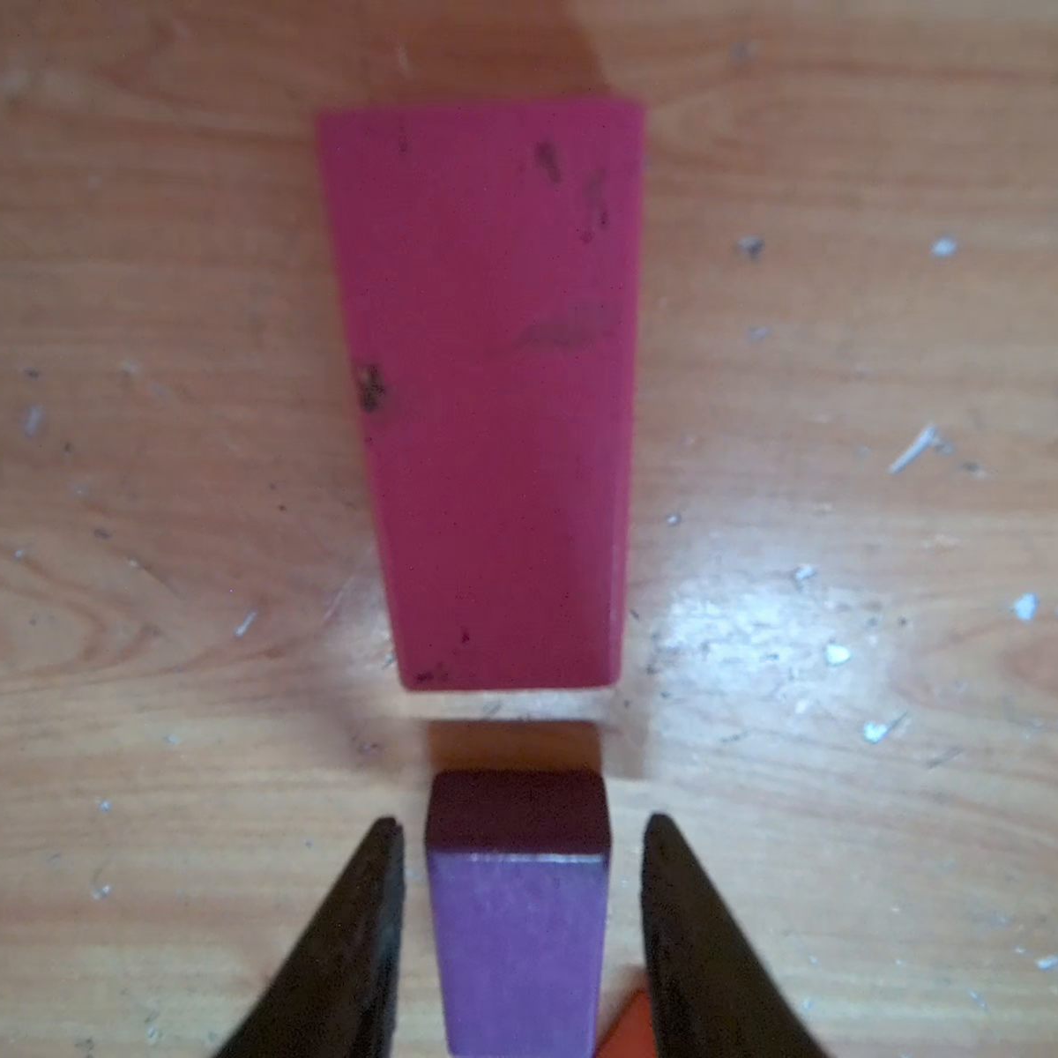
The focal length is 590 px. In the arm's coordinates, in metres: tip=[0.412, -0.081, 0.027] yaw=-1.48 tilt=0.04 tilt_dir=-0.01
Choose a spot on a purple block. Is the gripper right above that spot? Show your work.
Purple block: at (517, 935)
Going straight down, the gripper lands at: (522, 846)
Gap right in the image ~ -0.001 m
Gap up in the image ~ -0.011 m
Image right, in the arm's axes = (cos(yaw), sin(yaw)) = (cos(-1.48), sin(-1.48)) = (0.091, -0.996)
Image up, in the arm's axes = (-sin(yaw), cos(yaw)) = (0.996, 0.091)
Move = gap right * image right + gap up * image up = -0.001 * (0.091, -0.996) + (-0.011) * (0.996, 0.091) = (-0.011, 0.000) m
New position = tip + move = (0.412, -0.081) + (-0.011, 0.000) = (0.401, -0.081) m
Distance to move = sqrt((-0.011)**2 + 0.000**2) = 0.011 m
Lined up (within 0.02 m)? 0.011 < 0.02, so yes
